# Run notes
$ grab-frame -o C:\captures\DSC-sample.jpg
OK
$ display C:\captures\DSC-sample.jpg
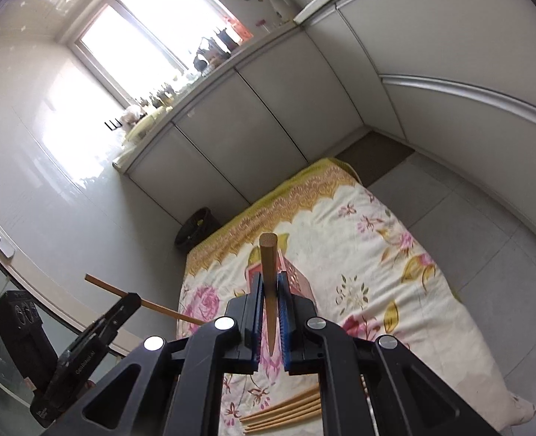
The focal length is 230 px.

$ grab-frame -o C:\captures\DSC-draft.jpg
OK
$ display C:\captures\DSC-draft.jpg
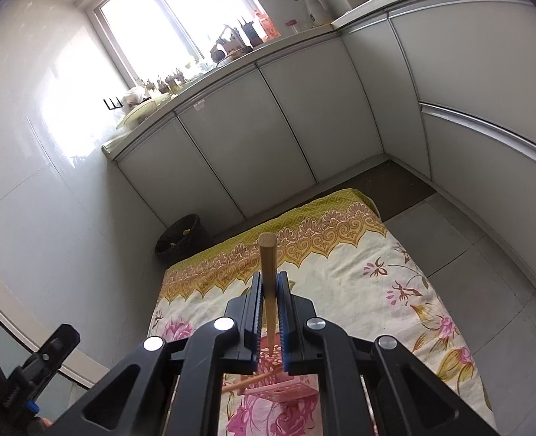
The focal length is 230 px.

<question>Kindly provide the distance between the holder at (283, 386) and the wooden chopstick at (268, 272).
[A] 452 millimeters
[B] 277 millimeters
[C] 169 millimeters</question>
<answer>[C] 169 millimeters</answer>
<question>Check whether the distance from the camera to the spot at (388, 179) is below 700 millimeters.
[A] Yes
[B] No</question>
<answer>[B] No</answer>
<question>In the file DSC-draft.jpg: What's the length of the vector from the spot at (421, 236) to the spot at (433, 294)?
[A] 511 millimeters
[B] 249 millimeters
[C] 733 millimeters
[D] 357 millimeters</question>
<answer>[A] 511 millimeters</answer>
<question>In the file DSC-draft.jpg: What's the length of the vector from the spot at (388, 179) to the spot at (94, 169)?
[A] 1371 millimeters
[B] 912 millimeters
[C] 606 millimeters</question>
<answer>[A] 1371 millimeters</answer>
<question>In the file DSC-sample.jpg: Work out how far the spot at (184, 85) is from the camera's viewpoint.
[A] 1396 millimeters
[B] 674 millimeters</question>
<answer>[A] 1396 millimeters</answer>
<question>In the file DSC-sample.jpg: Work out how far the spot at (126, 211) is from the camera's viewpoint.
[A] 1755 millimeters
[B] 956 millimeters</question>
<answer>[B] 956 millimeters</answer>
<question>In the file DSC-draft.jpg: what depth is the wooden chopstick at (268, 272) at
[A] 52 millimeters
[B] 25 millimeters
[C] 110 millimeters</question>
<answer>[C] 110 millimeters</answer>
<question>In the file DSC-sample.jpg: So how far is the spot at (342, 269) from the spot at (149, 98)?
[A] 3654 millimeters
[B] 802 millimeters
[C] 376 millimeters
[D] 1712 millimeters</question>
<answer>[D] 1712 millimeters</answer>
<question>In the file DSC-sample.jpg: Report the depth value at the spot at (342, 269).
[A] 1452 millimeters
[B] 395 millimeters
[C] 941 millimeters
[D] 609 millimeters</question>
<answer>[B] 395 millimeters</answer>
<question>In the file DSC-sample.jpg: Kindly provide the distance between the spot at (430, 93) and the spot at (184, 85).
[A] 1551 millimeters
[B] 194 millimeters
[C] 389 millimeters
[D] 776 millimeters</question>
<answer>[A] 1551 millimeters</answer>
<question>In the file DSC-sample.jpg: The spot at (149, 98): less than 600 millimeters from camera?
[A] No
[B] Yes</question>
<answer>[A] No</answer>
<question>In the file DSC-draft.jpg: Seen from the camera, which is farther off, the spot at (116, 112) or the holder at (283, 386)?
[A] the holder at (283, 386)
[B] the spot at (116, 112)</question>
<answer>[B] the spot at (116, 112)</answer>
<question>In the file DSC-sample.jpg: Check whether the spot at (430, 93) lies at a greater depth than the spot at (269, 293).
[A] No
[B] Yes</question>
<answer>[B] Yes</answer>
